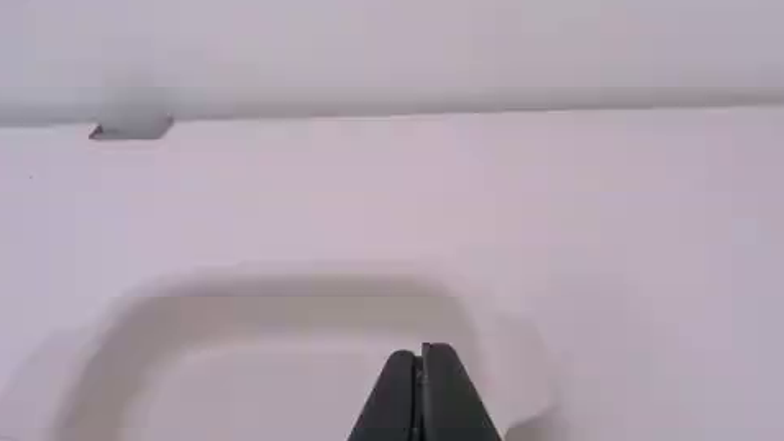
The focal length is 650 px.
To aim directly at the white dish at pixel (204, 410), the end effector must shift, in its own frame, down.
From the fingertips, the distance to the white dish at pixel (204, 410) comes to 26.3cm.
